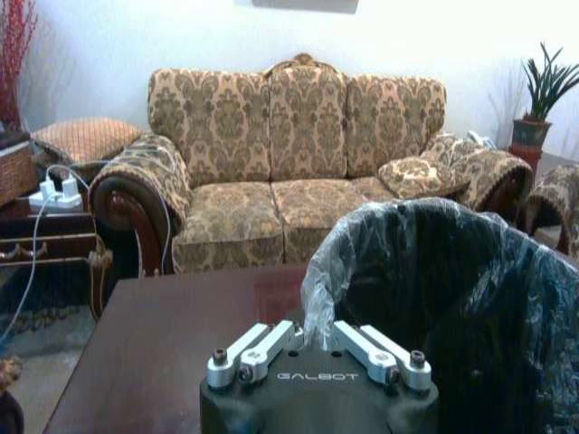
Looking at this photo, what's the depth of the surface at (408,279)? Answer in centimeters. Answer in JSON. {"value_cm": 29.7}
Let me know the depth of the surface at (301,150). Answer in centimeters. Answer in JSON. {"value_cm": 197.0}
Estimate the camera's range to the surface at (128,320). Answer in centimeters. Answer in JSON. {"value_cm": 82.4}
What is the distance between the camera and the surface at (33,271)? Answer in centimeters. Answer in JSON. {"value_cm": 135.6}
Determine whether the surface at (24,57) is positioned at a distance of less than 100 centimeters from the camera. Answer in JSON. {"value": false}
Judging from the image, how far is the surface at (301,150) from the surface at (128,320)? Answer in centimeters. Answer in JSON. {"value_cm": 137.8}
